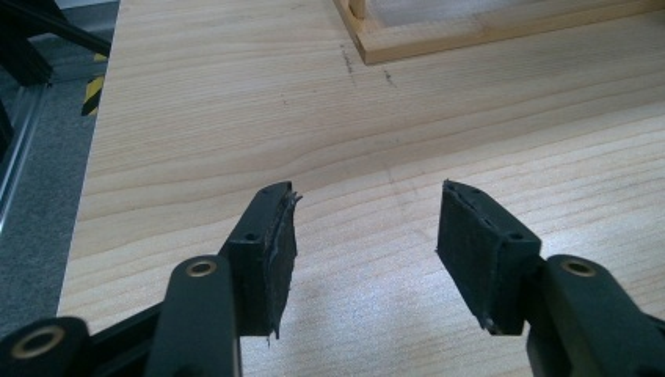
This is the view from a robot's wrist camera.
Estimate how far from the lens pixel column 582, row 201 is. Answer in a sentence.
The depth of pixel column 582, row 201 is 6.1 inches.
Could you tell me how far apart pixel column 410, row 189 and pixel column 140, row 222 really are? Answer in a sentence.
The vector from pixel column 410, row 189 to pixel column 140, row 222 has a length of 4.9 inches.
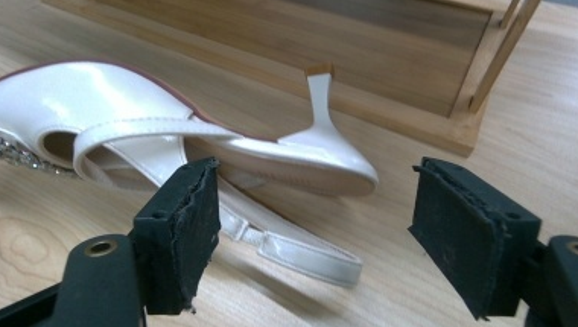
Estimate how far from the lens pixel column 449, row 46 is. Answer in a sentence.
The depth of pixel column 449, row 46 is 11.3 inches.
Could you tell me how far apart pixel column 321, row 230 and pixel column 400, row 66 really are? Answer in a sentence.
The vector from pixel column 321, row 230 to pixel column 400, row 66 has a length of 6.5 inches.
